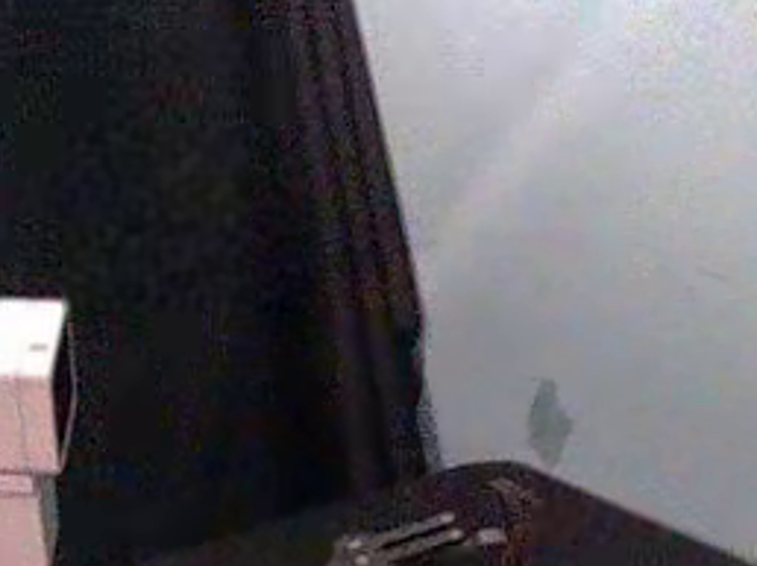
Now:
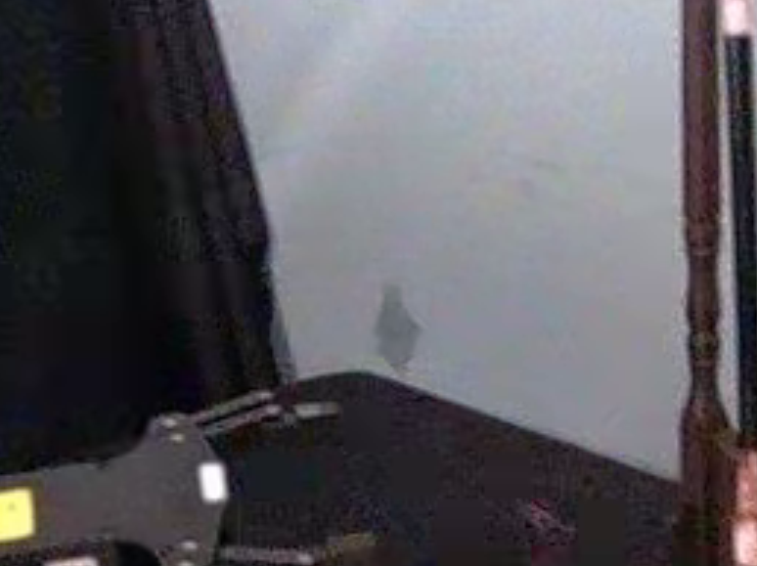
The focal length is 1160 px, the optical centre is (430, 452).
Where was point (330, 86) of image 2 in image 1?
[494, 185]
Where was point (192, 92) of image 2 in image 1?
[355, 184]
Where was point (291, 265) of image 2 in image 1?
[442, 351]
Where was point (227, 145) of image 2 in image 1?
[387, 235]
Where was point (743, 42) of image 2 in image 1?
out of view
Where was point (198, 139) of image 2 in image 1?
[359, 229]
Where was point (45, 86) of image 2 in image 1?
[217, 177]
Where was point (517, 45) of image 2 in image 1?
[692, 160]
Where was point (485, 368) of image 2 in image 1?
[641, 470]
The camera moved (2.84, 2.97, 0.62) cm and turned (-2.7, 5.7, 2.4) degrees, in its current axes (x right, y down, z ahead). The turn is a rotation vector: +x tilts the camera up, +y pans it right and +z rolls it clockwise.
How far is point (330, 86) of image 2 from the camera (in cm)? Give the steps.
Match in image 1: (494, 185)
Lens distortion: small
Without the rotation = (494, 185) rotated by (2.7, -5.7, -2.4) degrees = (366, 127)
Shift in y = 127 - 86 = 41 px
Pixels from centre = 127 - 452 = -325 px
Depth = (focal length * move down - pixels from centre * move ahead) / shift = (1160 * 2.97 - (-325) * 0.62) / 41 = (3445.2 - (-201.5)) / 41 = 3646.7 / 41 = 88.9 cm
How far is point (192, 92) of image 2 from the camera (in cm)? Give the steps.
Match in image 1: (355, 184)
Lens distortion: small
Without the rotation = (355, 184) rotated by (2.7, -5.7, -2.4) degrees = (224, 128)
Shift in y = 128 - 92 = 36 px
Pixels from centre = 128 - 452 = -324 px
Depth = (focal length * move down - pixels from centre * move ahead) / shift = (1160 * 2.97 - (-324) * 0.62) / 36 = (3445.2 - (-200.88)) / 36 = 3646.08 / 36 = 101.3 cm
